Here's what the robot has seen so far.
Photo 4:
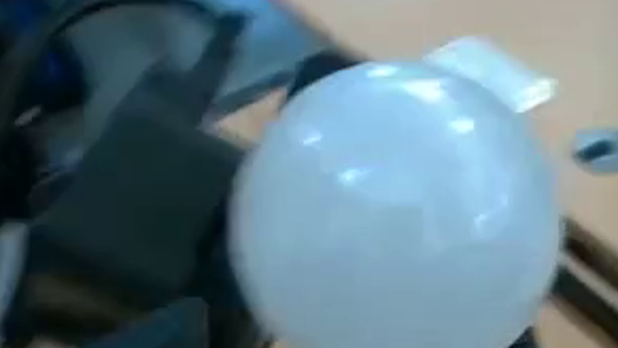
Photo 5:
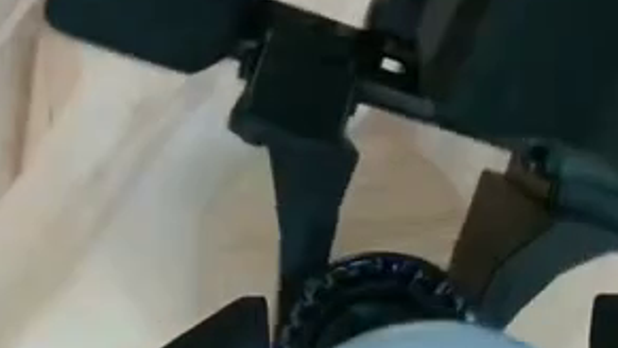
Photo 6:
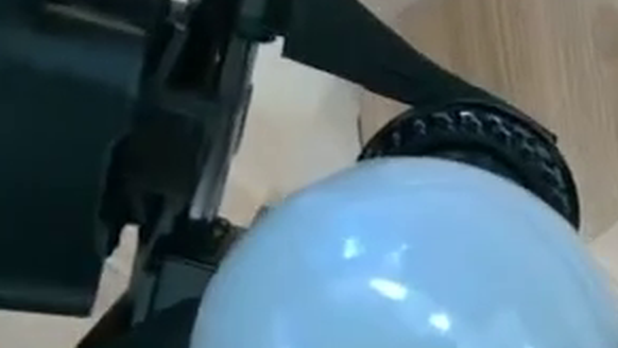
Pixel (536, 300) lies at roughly eight centimetres from the camera.
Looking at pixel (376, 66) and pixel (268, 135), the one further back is pixel (268, 135).
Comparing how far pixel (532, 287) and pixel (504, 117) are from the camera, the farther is pixel (504, 117).
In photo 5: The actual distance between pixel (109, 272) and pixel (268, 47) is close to twenty-six centimetres.
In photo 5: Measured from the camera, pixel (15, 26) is forty centimetres away.
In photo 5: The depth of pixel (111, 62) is forty centimetres.
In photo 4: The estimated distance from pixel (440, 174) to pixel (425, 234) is one centimetre.
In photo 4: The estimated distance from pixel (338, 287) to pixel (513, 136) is four centimetres.
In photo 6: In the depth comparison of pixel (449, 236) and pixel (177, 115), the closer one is pixel (449, 236).
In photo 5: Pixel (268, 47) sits sixteen centimetres from the camera.
